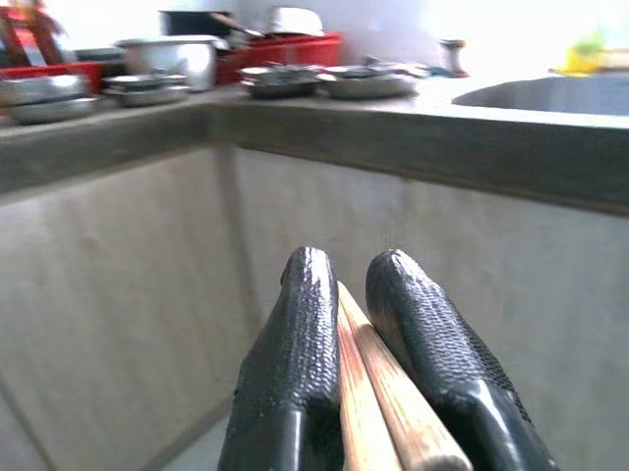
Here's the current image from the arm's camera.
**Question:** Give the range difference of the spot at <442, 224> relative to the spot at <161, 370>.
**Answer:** -0.347 m

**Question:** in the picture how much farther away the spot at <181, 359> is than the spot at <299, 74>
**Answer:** 0.167 m

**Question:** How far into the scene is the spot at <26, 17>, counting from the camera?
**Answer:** 0.869 m

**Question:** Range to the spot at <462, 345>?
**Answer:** 0.063 m

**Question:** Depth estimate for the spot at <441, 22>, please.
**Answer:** 0.979 m

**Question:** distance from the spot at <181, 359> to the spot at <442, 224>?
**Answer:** 0.681 m

